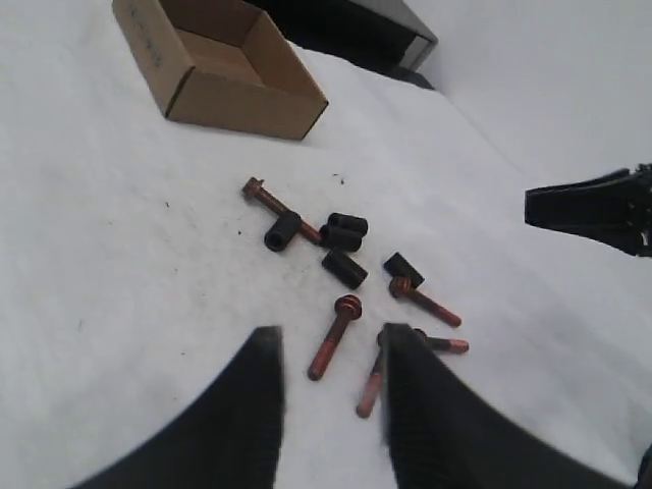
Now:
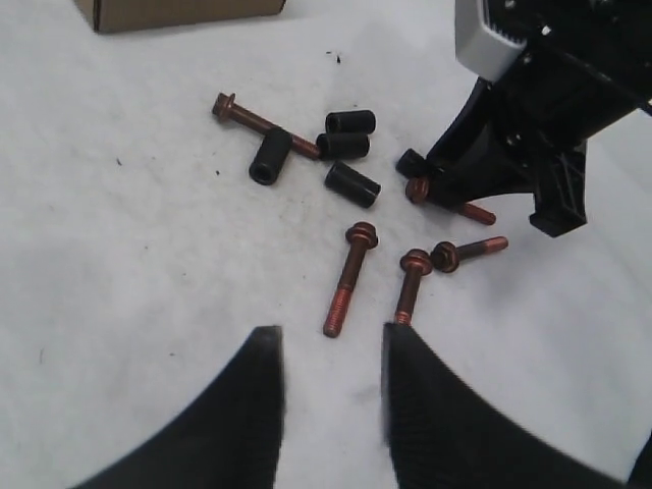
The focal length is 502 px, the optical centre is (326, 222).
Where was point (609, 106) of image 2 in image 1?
moved
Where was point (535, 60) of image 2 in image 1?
moved
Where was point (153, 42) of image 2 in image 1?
[205, 135]
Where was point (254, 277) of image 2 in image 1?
[256, 315]
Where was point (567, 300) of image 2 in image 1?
[520, 409]
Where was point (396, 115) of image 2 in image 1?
[384, 230]
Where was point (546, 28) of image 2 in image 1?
moved
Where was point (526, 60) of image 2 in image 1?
moved
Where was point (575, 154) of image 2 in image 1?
moved
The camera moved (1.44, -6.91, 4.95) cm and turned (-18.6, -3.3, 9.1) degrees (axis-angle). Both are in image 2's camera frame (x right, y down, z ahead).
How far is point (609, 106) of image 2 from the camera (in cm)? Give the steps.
Same point in image 1: it moved, so can't triangulate
Depth ≈ 23.0 cm
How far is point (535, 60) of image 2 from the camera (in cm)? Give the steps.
Same point in image 1: it moved, so can't triangulate
Depth ≈ 23.2 cm
